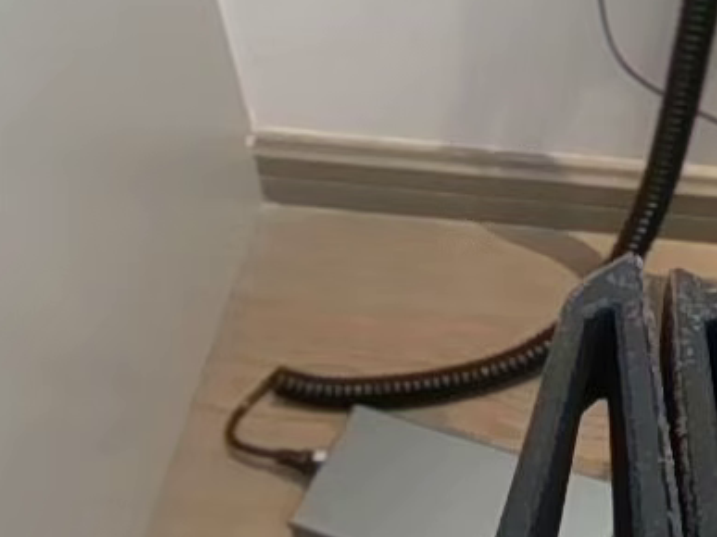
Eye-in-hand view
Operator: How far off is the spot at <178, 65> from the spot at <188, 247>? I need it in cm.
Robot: Somewhere around 12.2 centimetres.
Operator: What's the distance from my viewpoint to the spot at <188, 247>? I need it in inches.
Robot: Around 33.6 inches.
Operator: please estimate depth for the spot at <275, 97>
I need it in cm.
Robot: It's about 93.7 centimetres away.
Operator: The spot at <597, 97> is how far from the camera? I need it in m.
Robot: Around 0.863 metres.
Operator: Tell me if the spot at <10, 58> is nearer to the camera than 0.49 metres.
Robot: No
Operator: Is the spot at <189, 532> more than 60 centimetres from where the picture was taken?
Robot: Yes
